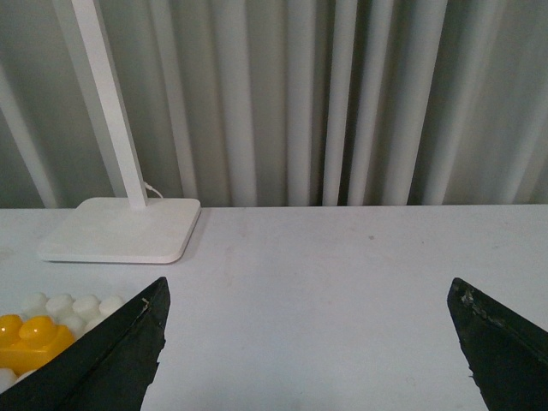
Moving straight along its axis, the tool tip reaches the level of the yellow block after 0.126 m.
The lateral move that lines the hand up with the yellow block is 0.227 m left.
